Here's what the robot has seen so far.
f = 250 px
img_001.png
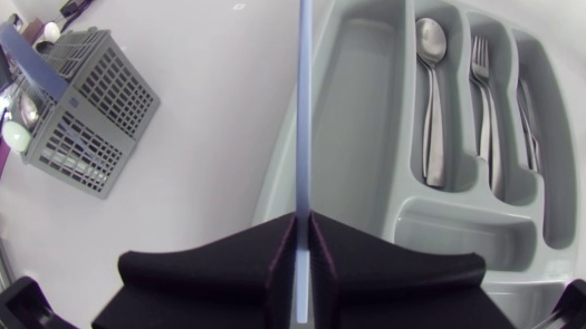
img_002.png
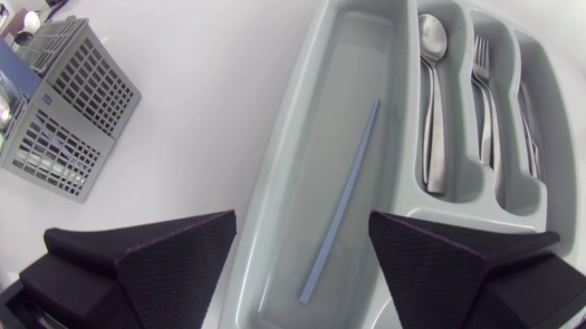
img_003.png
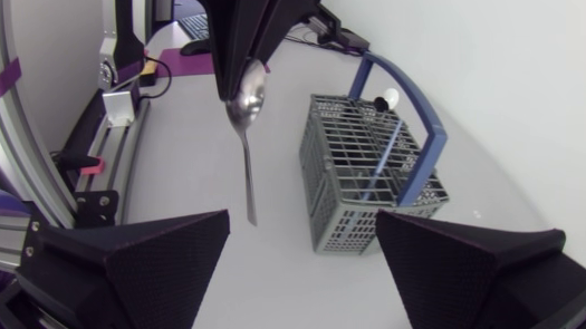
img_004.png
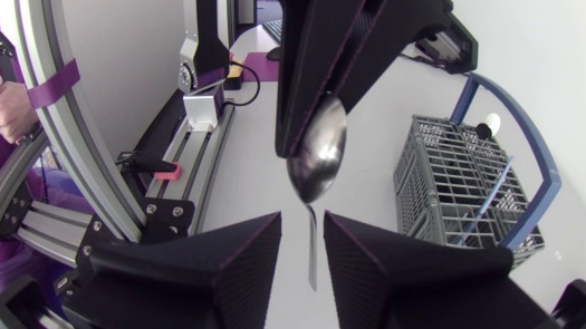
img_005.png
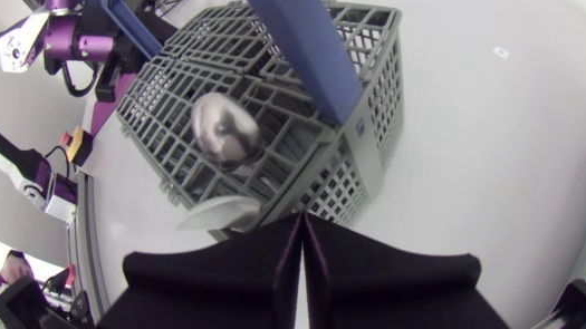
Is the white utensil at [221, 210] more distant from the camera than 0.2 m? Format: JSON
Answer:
{"value": false}
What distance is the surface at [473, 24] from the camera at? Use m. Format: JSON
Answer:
{"value_m": 0.224}
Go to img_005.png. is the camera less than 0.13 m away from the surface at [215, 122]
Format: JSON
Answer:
{"value": true}
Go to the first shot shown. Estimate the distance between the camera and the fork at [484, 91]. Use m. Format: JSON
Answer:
{"value_m": 0.209}
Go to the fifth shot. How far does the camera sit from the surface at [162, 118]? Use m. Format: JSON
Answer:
{"value_m": 0.151}
